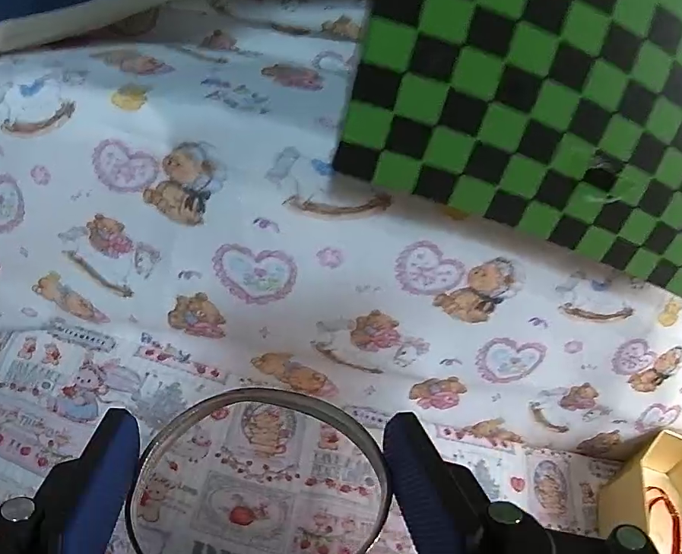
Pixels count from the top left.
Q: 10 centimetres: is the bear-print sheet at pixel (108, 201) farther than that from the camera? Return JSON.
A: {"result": true}
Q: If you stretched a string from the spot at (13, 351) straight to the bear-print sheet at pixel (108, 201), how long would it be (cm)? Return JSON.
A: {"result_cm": 11.9}
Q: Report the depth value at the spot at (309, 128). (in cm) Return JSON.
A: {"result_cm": 16.7}
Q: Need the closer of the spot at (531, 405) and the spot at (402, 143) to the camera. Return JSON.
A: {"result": "spot at (402, 143)"}
